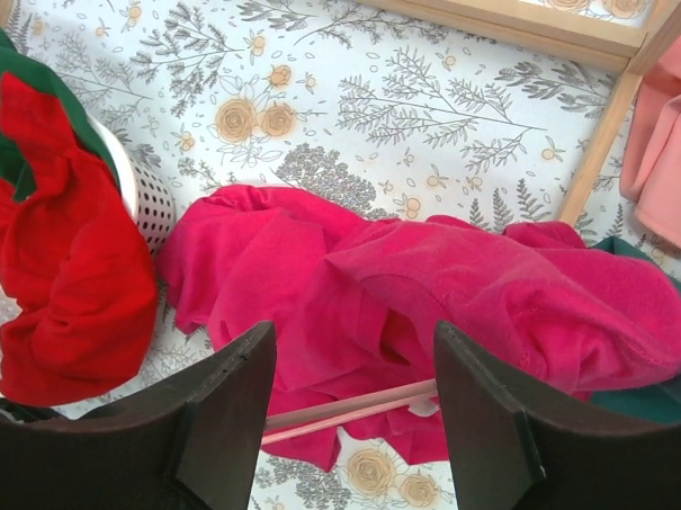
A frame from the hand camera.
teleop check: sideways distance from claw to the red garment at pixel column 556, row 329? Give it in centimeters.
9.0 centimetres right.
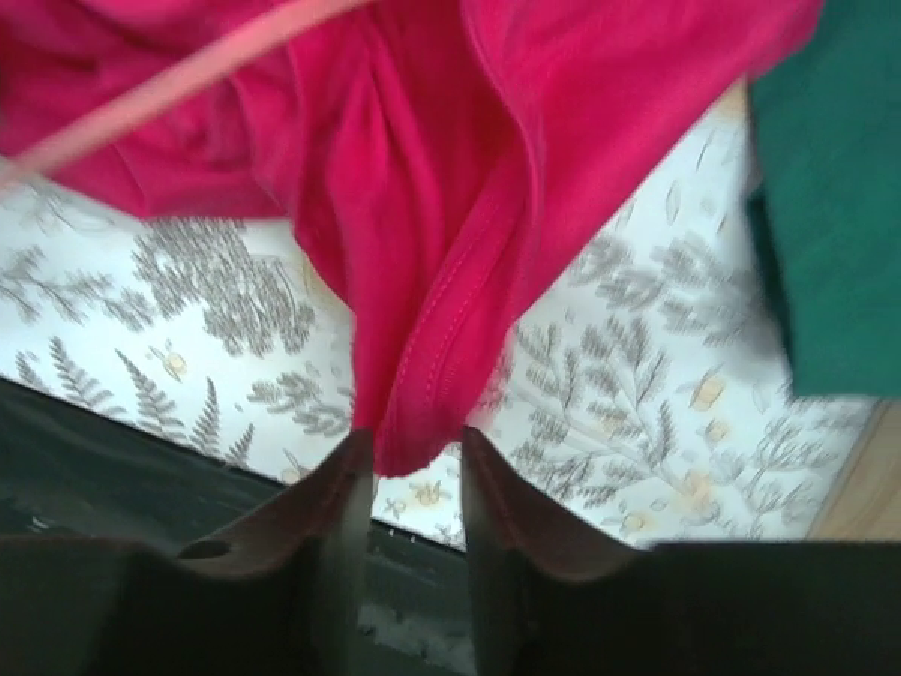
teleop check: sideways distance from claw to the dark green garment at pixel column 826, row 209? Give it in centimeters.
13.7 centimetres right.
